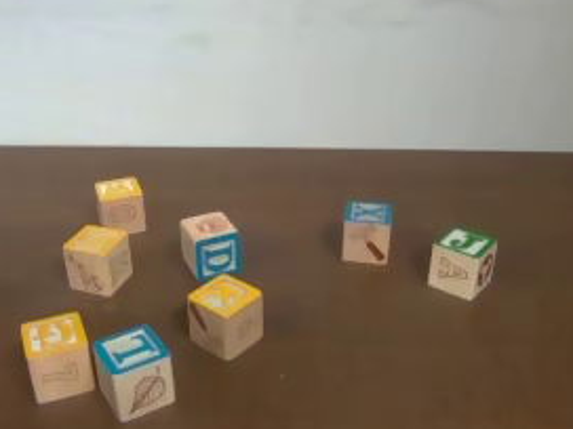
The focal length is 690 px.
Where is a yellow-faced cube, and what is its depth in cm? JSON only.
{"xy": [55, 339], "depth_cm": 34.3}
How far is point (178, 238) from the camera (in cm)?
48.9
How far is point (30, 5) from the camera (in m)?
0.58
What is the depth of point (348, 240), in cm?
45.6
